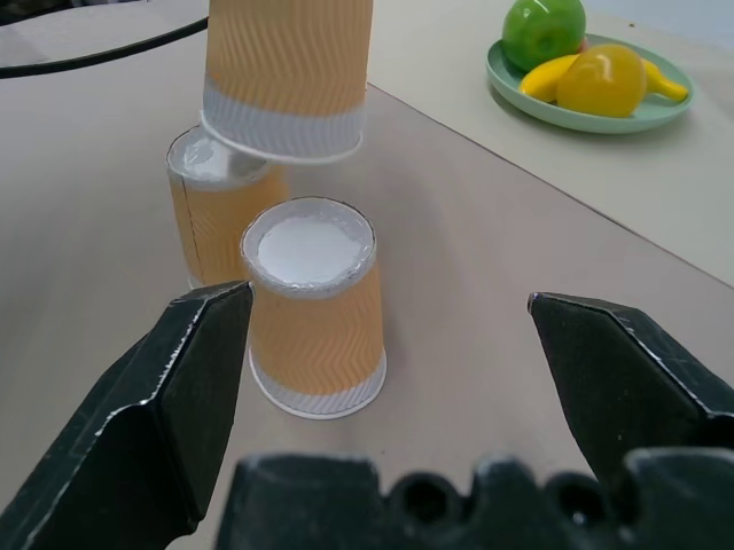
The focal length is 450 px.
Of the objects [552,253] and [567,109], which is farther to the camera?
[567,109]

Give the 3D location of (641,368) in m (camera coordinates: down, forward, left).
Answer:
(0.014, 0.067, -0.041)

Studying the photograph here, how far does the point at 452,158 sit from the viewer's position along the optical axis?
368 mm

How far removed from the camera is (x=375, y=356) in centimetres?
20.8

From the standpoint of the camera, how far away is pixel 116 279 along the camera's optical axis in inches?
10.50

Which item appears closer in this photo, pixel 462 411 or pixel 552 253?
pixel 462 411

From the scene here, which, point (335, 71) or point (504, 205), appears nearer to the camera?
point (335, 71)

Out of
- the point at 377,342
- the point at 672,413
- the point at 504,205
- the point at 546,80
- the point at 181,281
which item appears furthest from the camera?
the point at 546,80

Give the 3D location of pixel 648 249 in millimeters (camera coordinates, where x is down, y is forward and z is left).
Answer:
(-15, 302, -189)

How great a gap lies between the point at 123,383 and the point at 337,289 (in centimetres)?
10.9

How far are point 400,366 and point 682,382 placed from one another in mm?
180

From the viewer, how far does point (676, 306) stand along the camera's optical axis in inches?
10.54

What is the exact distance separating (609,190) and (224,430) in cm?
35.0

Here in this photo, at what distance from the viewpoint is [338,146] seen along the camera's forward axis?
184 mm

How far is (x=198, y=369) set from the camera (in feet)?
0.226

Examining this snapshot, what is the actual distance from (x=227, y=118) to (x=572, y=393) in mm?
154

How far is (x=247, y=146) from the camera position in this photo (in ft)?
0.586

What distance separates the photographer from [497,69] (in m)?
0.456

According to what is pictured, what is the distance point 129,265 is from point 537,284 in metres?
0.248

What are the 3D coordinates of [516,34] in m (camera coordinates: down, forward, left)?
(-0.231, 0.440, -0.148)

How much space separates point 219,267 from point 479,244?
0.541 ft

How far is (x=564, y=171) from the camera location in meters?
0.360

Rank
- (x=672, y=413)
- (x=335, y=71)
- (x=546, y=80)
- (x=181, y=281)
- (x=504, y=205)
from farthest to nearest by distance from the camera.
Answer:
(x=546, y=80) → (x=504, y=205) → (x=181, y=281) → (x=335, y=71) → (x=672, y=413)
